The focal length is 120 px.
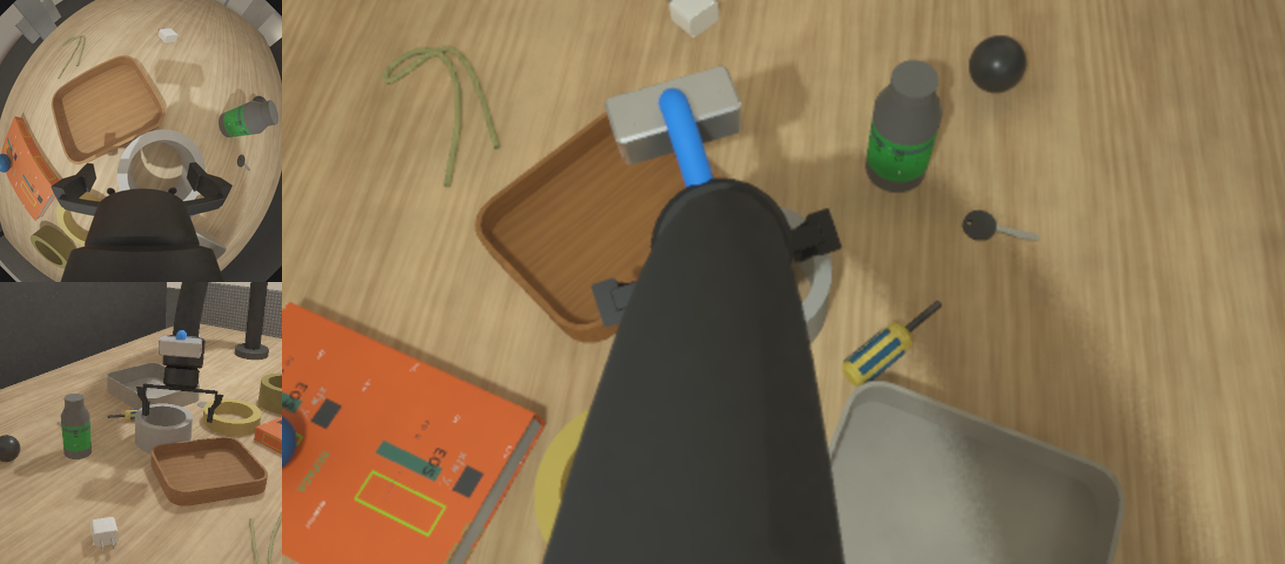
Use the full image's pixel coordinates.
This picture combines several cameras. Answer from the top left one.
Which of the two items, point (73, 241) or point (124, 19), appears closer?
point (73, 241)

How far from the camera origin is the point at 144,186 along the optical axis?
6.35 inches

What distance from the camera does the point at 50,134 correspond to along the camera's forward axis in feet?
0.537

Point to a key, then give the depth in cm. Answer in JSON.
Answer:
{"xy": [242, 162], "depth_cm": 16.2}

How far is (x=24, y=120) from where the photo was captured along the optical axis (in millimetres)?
164

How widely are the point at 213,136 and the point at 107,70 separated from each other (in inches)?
8.15

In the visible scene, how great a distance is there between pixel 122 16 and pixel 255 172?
1.652 ft

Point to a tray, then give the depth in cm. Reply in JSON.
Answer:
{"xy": [105, 109], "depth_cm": 16.3}

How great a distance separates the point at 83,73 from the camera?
0.476 feet

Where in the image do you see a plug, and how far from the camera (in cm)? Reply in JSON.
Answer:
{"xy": [167, 35], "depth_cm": 15.4}

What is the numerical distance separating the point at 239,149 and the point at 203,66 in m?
0.176

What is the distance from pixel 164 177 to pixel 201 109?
0.123 m

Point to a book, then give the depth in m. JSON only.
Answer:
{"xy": [28, 170], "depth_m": 0.134}

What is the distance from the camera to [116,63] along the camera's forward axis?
158 millimetres

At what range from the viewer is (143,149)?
0.164m

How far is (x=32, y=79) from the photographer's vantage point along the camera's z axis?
17.0cm

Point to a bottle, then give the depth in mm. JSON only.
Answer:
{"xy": [248, 119], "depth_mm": 100}

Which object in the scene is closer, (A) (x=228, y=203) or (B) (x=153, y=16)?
(A) (x=228, y=203)

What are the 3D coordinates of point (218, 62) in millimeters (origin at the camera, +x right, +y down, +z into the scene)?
(169, -171, 175)

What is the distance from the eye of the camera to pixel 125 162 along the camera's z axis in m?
0.115

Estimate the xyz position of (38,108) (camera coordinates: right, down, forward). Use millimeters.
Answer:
(-208, -67, 166)
